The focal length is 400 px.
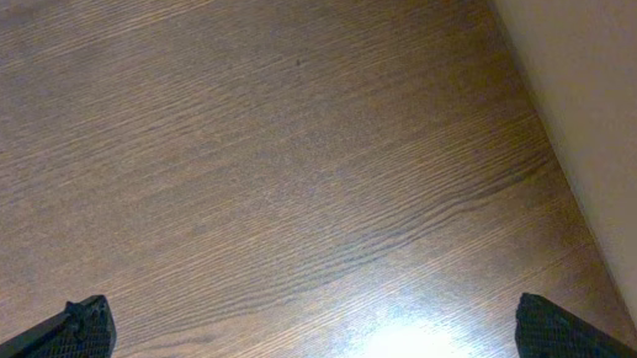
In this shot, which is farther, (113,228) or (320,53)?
(320,53)

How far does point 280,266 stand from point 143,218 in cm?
12.4

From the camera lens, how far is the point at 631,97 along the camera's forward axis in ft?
1.014

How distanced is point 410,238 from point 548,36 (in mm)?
220

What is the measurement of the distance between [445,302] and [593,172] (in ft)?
0.598

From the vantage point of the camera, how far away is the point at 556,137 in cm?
40.1

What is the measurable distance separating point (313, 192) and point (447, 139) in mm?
141

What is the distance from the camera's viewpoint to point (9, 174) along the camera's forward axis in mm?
317

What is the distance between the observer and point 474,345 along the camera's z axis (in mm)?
377

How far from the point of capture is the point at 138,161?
13.24 inches

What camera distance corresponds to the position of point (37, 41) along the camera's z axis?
1.078ft

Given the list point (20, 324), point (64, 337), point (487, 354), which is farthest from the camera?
point (487, 354)

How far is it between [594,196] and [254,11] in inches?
14.38

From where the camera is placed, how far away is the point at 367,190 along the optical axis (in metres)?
0.371

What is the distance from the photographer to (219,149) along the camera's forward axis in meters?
0.349

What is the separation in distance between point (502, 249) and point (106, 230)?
0.359 meters

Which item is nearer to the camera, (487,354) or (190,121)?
(190,121)

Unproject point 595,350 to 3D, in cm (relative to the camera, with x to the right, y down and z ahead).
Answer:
(4.8, 3.0, 7.1)

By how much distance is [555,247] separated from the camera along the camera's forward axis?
0.400 metres

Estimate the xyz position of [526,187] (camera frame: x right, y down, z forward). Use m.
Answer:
(0.205, 0.008, 0.400)

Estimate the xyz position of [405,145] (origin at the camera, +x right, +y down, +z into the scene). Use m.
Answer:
(0.082, -0.032, 0.381)

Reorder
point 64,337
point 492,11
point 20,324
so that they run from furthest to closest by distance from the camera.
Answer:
point 492,11 > point 20,324 > point 64,337

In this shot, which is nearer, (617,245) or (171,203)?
(171,203)
